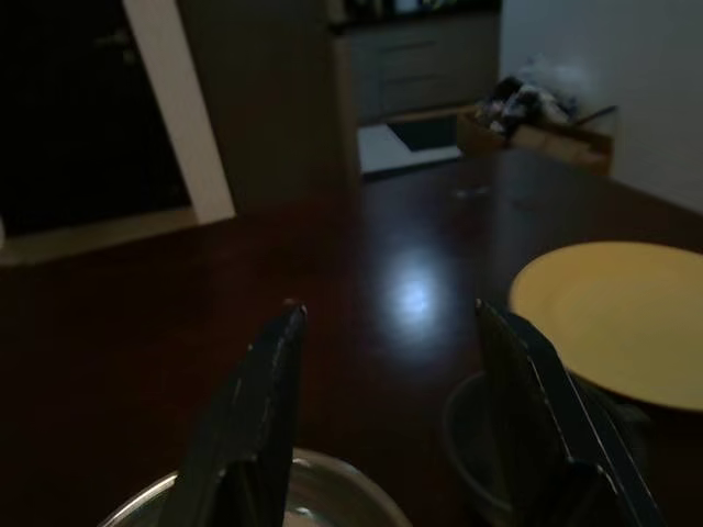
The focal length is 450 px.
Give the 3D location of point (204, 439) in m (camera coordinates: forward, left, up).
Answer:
(0.068, 0.023, -0.027)

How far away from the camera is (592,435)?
0.07 meters

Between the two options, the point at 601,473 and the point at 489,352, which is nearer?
the point at 601,473

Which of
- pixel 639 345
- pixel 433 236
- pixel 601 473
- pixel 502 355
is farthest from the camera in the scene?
pixel 433 236

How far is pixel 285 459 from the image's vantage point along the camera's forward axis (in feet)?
0.25

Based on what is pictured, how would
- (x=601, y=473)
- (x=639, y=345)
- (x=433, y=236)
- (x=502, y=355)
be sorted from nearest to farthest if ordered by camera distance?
(x=601, y=473) < (x=502, y=355) < (x=639, y=345) < (x=433, y=236)

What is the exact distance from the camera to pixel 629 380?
300mm

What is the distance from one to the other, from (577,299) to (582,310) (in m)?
0.01

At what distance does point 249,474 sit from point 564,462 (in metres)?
0.05

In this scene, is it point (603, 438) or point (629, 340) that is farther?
point (629, 340)

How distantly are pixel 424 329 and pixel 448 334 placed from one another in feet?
0.07

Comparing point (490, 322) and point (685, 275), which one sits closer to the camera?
point (490, 322)

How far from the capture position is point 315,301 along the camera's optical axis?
1.426 ft

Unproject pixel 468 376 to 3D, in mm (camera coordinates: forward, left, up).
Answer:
(332, -84, -85)

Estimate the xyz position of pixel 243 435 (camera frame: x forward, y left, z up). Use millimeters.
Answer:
(66, 17, -26)

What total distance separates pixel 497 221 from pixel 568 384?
18.94 inches

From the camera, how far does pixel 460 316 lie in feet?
1.28

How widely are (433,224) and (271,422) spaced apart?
491 mm

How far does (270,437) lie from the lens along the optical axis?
0.07 meters

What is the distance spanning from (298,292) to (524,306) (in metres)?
0.21

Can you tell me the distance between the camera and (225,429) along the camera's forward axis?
0.221 feet

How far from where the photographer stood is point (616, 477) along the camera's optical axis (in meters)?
0.07

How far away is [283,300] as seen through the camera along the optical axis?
0.44m
